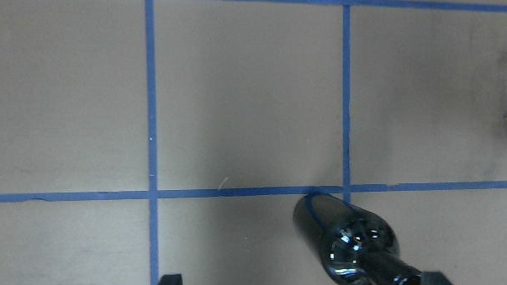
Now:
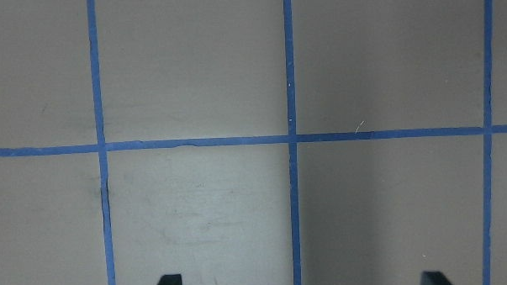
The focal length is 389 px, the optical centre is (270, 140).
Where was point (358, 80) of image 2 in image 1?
[222, 136]
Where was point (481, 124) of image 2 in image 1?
[340, 184]
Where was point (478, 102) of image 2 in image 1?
[338, 161]
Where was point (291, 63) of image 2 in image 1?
[153, 117]
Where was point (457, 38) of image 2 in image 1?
[319, 100]
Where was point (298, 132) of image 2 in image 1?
[159, 188]
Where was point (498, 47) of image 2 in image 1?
[356, 110]
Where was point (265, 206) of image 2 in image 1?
[121, 265]
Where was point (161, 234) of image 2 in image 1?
out of view
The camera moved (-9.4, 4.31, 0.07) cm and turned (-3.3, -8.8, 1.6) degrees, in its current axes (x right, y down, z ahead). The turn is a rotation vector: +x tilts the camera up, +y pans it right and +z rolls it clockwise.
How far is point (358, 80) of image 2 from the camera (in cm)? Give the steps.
Match in image 1: (222, 136)
Lens distortion: small
Without the rotation = (222, 136) rotated by (3.3, 8.8, -1.6) degrees = (282, 114)
Disparity in x = 282 - 358 = -76 px
Pixels from centre = 282 - 270 = 12 px
Depth = (focal length * move right - pixels from centre * move ahead) / disparity = (389 * (-9.4) - 12 * 0.07) / (-76) = (-3656.6 - 0.84) / (-76) = -3657.44 / (-76) = 48.1 cm
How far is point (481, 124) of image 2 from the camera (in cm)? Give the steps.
Match in image 1: (340, 184)
Lens distortion: small
Without the rotation = (340, 184) rotated by (3.3, 8.8, -1.6) degrees = (404, 160)
Disparity in x = 404 - 481 = -77 px
Pixels from centre = 404 - 270 = 134 px
Depth = (focal length * move right - pixels from centre * move ahead) / disparity = (389 * (-9.4) - 134 * 0.07) / (-77) = (-3656.6 - 9.38) / (-77) = -3665.98 / (-77) = 47.6 cm
